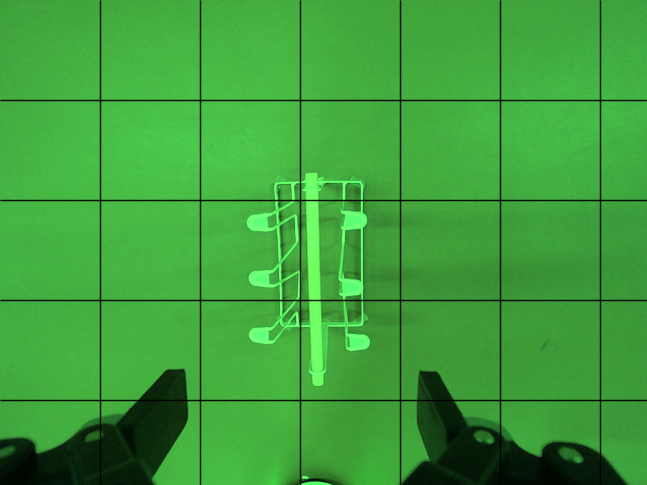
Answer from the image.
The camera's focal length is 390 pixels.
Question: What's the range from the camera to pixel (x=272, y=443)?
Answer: 687 mm, roughly.

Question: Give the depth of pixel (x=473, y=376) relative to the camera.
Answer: The camera is 651 mm from pixel (x=473, y=376).

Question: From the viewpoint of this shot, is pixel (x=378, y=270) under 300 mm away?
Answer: no

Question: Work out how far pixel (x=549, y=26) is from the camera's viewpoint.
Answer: That's 548 mm.

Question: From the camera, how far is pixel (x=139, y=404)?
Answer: About 120 mm.

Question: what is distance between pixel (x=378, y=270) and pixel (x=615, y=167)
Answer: Looks like 385 mm.

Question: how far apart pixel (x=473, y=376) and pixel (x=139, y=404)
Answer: That's roughly 633 mm.

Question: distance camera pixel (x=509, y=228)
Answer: 603 mm or so.

